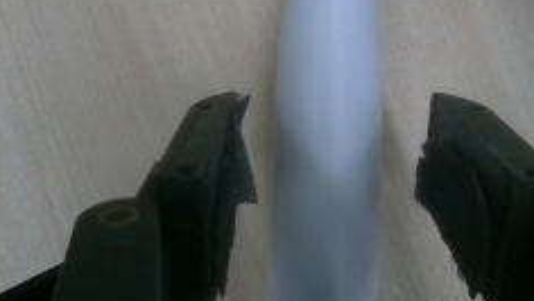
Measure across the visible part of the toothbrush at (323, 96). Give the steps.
Physical size ≈ 2.0 cm
Edges: (278, 96), (382, 98)
Apparent size = sqrt((382 - 278)^2 + (98 - 96)^2) = 104 px
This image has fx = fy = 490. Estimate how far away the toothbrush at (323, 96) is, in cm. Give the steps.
Depth = focal length * physical size / apparent size = 490 * 2.0 / 104 = 9.4 cm
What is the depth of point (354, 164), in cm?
9.7
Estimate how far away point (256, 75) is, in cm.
12.4
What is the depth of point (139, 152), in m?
0.123
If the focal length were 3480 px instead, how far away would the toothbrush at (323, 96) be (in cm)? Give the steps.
Depth = focal length * physical size / apparent size = 3480 * 2.0 / 104 = 66.9 cm
